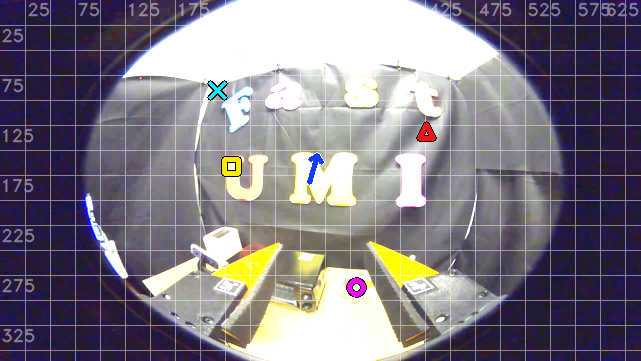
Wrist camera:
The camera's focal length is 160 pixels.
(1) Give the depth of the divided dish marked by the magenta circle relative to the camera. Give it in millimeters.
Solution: Close to 556 millimetres.
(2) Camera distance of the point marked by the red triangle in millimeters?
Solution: 717 millimetres or so.
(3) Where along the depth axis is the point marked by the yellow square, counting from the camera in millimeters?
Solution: I'd estimate 980 millimetres.
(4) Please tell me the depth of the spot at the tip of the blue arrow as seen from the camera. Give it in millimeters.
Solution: Close to 872 millimetres.
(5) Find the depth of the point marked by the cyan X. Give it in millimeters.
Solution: Estimated at 965 millimetres.
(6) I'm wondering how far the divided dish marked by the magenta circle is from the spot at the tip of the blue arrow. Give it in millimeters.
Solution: Somewhere around 791 millimetres.
